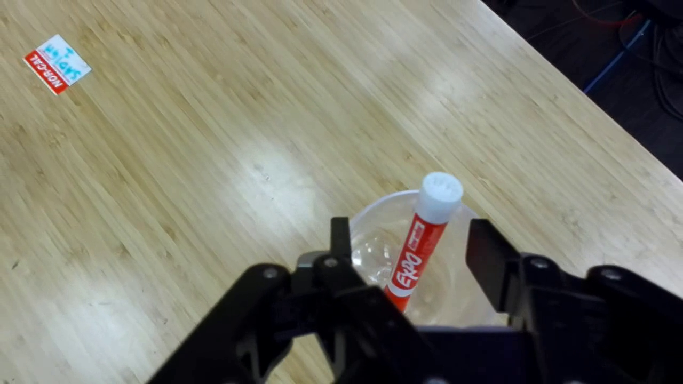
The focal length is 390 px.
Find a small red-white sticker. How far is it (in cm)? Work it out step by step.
Pixel: (55, 62)
Edges: (41, 78), (73, 49)
Apparent size = sqrt((73 - 41)^2 + (78 - 49)^2) = 43 px
Real size ≈ 3.7 cm
Distance from the camera = focal length * real size / apparent size = 390 * 3.7 / 43 = 33.6 cm
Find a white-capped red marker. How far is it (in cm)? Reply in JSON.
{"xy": [439, 196], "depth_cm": 15.5}
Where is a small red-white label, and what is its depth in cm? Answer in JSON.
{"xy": [425, 232], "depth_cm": 16.7}
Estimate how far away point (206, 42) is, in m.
0.356
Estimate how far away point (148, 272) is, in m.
0.306
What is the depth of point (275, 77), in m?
0.351
